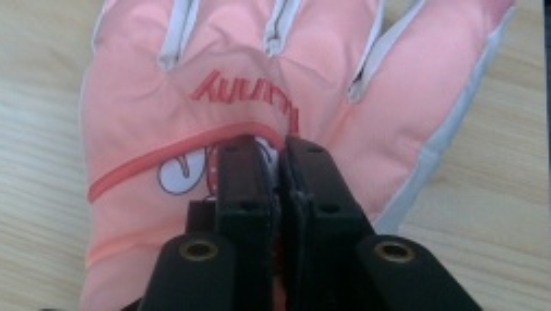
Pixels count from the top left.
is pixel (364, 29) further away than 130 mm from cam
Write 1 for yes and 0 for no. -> 1
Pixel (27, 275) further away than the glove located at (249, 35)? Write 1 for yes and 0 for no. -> 0
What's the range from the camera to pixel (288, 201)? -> Approx. 89 mm
